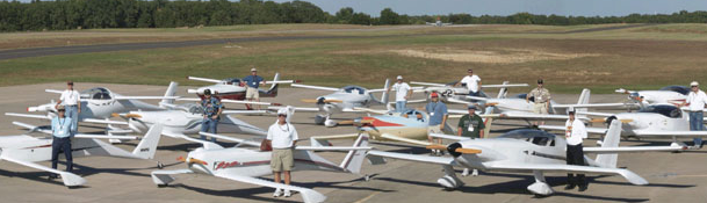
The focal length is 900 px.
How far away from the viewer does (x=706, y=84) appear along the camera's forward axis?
56.4 meters

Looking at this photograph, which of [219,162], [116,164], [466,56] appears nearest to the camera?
[219,162]

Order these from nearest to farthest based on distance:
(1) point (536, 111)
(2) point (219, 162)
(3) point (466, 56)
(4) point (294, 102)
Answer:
1. (2) point (219, 162)
2. (1) point (536, 111)
3. (4) point (294, 102)
4. (3) point (466, 56)

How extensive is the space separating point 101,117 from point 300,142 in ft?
21.8

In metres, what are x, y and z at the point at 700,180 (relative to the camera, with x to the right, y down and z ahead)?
(7.62, 1.73, 19.51)

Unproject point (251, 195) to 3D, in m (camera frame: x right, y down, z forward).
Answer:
(-2.05, 1.89, 18.07)

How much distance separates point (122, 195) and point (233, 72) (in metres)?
45.1

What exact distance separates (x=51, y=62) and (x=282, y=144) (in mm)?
53032

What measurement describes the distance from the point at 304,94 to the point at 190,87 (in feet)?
26.9

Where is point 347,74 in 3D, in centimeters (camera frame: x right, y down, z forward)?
(-40, -186, 6254)

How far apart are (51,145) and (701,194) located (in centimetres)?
1381

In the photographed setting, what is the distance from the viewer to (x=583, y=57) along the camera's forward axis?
2950 inches

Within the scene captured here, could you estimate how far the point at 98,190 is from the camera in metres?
18.7

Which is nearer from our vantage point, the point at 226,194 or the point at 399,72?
the point at 226,194

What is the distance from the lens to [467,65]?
6887 centimetres

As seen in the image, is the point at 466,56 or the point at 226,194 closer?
the point at 226,194

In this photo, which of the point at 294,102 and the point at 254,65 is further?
the point at 254,65

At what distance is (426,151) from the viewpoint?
24360mm

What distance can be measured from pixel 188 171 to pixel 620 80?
46.8 metres

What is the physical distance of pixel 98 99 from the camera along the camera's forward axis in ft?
94.1

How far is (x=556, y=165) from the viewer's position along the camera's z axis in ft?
56.8

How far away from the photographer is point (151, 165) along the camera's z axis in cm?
2211

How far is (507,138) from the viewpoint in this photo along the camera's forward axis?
59.1 feet
